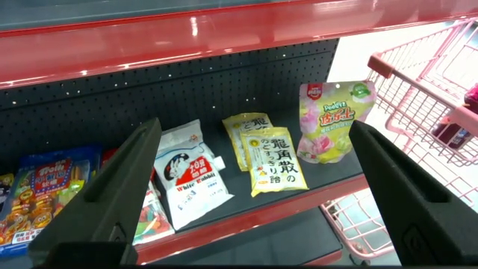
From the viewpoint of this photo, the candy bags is 60.3 centimetres away.
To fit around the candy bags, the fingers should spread 12.5 centimetres.
